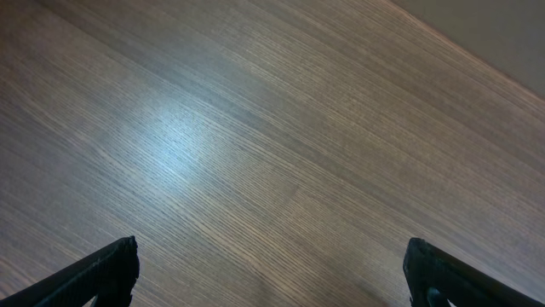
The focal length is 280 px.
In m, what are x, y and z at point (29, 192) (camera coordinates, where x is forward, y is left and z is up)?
(0.282, 0.252, -0.039)

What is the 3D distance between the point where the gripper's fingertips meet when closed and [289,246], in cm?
20.9

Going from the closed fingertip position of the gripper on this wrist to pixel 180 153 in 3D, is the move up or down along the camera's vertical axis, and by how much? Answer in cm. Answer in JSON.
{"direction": "up", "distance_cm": 3.4}

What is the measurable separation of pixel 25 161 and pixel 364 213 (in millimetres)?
368

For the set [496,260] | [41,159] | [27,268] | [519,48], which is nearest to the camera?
[27,268]

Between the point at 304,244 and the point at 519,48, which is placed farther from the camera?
the point at 519,48

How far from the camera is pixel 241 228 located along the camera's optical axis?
11.52 inches

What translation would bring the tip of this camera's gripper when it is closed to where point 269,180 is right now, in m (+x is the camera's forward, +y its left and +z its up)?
(0.212, 0.004, 0.005)

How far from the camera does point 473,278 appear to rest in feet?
0.215

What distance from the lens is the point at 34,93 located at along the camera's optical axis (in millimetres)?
305

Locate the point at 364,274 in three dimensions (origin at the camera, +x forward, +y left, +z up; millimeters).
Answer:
(294, -96, -128)

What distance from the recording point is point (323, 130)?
1.073 ft

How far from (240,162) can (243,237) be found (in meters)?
0.081

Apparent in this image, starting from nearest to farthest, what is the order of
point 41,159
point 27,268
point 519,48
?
point 27,268 < point 41,159 < point 519,48

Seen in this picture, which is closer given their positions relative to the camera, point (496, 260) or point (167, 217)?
point (167, 217)

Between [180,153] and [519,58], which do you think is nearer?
[180,153]

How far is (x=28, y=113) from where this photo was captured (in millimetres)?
300

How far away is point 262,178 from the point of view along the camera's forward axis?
1.008ft

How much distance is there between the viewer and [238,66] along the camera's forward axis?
33.6 centimetres

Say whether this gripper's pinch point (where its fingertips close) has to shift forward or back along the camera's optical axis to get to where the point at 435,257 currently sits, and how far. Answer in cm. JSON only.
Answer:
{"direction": "back", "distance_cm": 1.7}

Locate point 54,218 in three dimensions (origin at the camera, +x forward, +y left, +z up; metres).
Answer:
(0.278, 0.224, -0.065)

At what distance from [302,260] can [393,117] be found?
7.97 inches

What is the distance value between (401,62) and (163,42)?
0.302 meters

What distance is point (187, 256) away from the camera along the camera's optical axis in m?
0.282

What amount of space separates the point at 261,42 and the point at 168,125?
6.06 inches

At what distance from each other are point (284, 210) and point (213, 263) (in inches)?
3.61

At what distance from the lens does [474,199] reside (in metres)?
0.325
